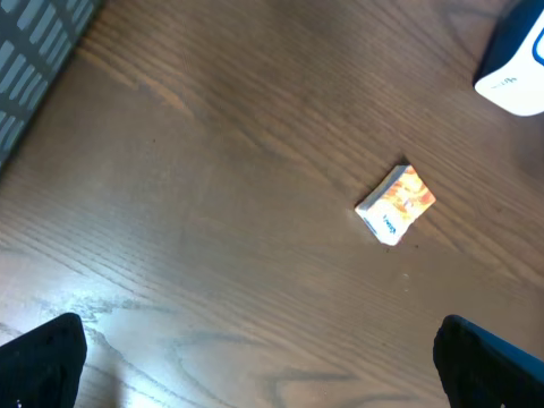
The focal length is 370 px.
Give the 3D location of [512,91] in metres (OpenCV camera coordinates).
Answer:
(0.273, -0.128, 0.425)

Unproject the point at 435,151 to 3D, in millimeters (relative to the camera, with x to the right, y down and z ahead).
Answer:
(192, -62, 438)

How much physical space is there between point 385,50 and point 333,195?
17.5 centimetres

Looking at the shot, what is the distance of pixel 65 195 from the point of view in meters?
0.333

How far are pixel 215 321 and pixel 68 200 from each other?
18.5 centimetres

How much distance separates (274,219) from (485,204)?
270mm

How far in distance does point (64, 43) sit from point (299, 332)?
0.360 metres

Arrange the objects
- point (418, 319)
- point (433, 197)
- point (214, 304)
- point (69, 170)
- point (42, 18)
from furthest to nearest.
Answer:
point (418, 319) → point (433, 197) → point (214, 304) → point (69, 170) → point (42, 18)

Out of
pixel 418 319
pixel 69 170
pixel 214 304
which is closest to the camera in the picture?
pixel 69 170

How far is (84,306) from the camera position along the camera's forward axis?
13.36 inches

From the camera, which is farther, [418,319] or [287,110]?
[418,319]

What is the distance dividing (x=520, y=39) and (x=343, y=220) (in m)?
0.265

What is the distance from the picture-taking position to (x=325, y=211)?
403mm

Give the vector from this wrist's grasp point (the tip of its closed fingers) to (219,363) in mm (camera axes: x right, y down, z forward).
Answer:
(-50, 130, 280)

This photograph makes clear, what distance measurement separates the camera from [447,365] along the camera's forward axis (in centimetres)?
9.0

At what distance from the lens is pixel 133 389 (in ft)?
1.157

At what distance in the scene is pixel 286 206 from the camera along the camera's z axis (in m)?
0.391

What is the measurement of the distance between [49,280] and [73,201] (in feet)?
0.251

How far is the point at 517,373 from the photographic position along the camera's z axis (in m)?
0.067

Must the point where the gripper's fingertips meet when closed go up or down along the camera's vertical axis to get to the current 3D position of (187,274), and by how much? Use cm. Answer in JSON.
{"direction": "down", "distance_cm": 3.7}

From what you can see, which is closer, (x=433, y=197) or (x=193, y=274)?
(x=193, y=274)

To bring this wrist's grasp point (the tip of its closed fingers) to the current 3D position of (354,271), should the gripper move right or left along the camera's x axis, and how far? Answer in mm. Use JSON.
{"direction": "right", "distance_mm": 96}

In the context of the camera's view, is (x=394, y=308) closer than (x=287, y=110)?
No

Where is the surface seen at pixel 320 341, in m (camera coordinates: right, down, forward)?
(0.052, 0.151, 0.405)

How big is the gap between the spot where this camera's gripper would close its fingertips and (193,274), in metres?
0.284

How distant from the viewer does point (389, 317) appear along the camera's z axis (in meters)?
0.427

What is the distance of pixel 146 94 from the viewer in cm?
35.0
